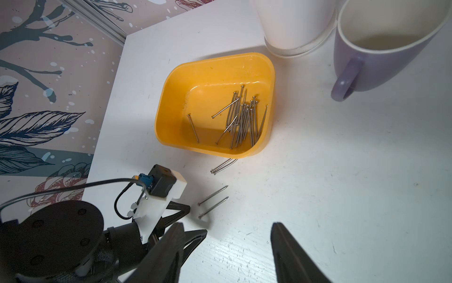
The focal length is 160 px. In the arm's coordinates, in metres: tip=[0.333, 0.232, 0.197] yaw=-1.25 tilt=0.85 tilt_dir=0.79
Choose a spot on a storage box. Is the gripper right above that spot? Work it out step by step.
Storage box: at (210, 73)
Going straight down, the gripper lands at: (279, 203)
Error right in the image ~ -0.115 m
Error up in the image ~ 0.236 m
Image right, in the arm's axes = (cos(yaw), sin(yaw)) = (cos(-1.25), sin(-1.25)) = (0.315, -0.949)
Image up, in the arm's axes = (-sin(yaw), cos(yaw)) = (0.949, 0.315)
Move = error right * image right + error up * image up = -0.115 * (0.315, -0.949) + 0.236 * (0.949, 0.315) = (0.188, 0.183) m
New position = tip + move = (0.333, 0.232) + (0.188, 0.183) = (0.521, 0.415) m
Length of the move = sqrt(0.188**2 + 0.183**2) = 0.262 m
Lined up (within 0.02 m)? 0.262 >= 0.02, so no
